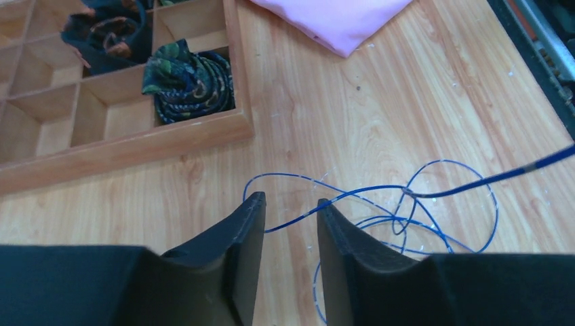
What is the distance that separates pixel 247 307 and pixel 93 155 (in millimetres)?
260

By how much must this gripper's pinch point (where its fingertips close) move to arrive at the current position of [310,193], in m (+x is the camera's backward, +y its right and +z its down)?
(-0.130, 0.018, 0.008)

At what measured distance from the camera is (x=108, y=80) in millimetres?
317

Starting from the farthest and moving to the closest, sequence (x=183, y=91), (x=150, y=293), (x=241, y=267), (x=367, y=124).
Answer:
1. (x=367, y=124)
2. (x=183, y=91)
3. (x=241, y=267)
4. (x=150, y=293)

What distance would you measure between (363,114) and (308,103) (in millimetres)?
59

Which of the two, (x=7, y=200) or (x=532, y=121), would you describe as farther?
(x=7, y=200)

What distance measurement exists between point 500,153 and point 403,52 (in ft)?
0.488

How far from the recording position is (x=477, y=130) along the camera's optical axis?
0.928 ft

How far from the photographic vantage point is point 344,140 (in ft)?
0.974

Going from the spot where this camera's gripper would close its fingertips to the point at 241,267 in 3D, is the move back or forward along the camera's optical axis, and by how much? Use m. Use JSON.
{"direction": "back", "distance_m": 0.057}

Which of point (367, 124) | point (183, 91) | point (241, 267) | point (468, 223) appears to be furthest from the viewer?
point (367, 124)

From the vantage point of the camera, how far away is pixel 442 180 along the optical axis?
26.8 centimetres

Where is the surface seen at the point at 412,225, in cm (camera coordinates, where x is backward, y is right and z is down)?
(-25.6, 10.5, 5.2)

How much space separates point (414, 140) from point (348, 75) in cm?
10.4

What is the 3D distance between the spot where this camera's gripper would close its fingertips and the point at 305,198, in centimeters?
13.0

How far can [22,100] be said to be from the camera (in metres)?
0.318

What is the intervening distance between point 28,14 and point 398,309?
20.75 inches

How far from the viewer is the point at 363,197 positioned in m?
0.271

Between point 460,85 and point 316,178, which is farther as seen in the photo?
point 460,85

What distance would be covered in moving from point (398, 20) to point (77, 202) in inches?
16.48

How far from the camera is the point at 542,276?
0.033 meters

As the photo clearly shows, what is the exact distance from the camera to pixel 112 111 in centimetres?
34.7

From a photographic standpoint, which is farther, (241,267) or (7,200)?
(7,200)

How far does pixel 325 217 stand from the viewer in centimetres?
12.3

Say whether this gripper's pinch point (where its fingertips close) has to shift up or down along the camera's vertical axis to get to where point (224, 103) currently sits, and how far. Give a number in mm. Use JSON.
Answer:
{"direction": "up", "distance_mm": 79}

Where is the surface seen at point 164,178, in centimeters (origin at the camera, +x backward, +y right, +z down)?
(-30.6, -13.4, 1.4)

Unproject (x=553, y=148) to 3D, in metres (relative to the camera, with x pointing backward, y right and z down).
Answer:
(-0.266, 0.240, -0.016)
